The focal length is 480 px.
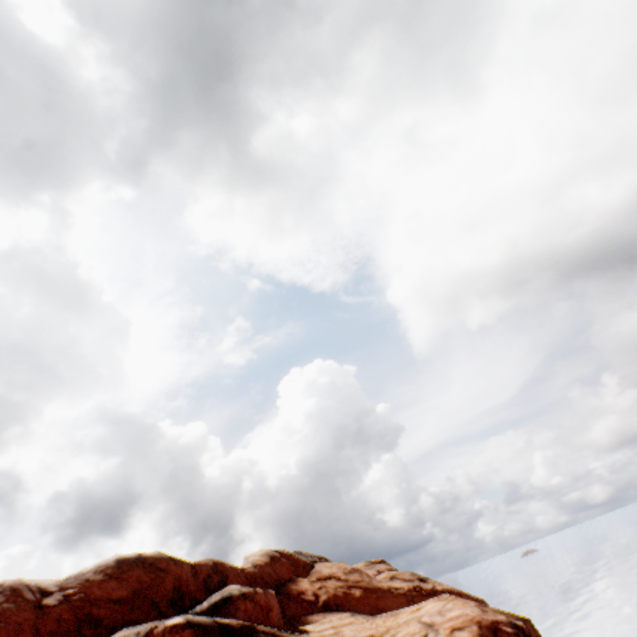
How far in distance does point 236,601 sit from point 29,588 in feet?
32.7

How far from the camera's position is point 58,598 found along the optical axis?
21177 millimetres

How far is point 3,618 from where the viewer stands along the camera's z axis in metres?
19.3

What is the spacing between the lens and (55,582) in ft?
74.0

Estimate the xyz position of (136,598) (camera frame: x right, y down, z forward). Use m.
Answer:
(-9.08, 14.51, 22.31)

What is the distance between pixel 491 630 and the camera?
63.7 ft

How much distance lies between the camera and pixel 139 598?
22383 mm

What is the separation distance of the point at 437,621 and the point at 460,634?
1.93m

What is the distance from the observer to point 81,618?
67.2ft

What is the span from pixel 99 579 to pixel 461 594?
28182mm

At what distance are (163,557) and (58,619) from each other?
588 centimetres

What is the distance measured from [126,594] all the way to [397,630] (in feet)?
44.2

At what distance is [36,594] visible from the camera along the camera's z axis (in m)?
21.4

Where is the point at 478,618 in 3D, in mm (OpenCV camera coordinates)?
(7150, 13925, 20054)

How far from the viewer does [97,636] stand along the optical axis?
2052 centimetres

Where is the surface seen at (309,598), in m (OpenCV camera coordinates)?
(-0.60, 19.08, 29.38)

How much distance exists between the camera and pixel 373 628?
23.0 metres

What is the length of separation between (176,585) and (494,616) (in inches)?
636
